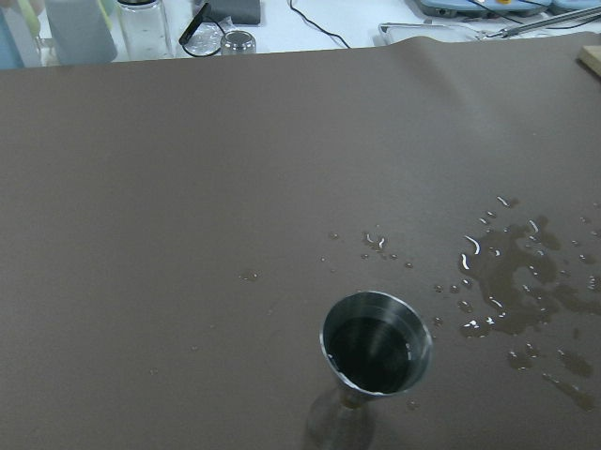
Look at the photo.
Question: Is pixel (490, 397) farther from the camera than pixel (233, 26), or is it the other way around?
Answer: pixel (233, 26)

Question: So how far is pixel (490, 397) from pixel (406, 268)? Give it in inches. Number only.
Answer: 4.3

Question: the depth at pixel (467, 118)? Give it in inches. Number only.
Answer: 19.4

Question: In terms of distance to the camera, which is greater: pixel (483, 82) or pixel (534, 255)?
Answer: pixel (483, 82)

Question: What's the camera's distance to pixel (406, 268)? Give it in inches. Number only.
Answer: 13.8

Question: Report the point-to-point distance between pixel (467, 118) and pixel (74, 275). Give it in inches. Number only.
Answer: 16.7

